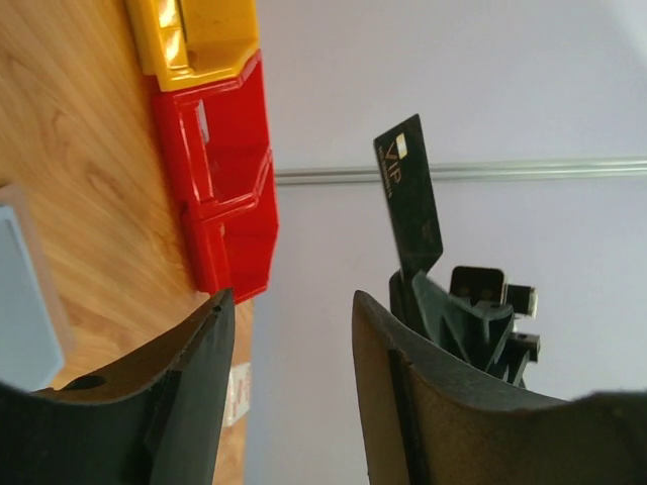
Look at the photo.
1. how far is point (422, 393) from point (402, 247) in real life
0.160 m.
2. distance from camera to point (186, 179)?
0.396 m.
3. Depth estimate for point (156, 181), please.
0.390 m.
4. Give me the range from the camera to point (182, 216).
0.444 m.
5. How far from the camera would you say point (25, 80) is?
0.224 m.
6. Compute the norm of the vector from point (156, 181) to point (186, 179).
0.027 m.
